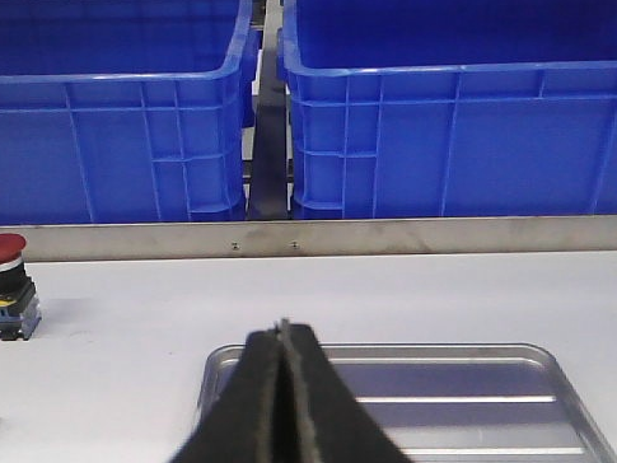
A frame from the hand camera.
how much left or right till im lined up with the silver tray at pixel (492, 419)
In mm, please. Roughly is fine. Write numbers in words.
one hundred thirty millimetres right

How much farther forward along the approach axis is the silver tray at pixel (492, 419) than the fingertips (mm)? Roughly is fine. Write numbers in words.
two hundred fifteen millimetres

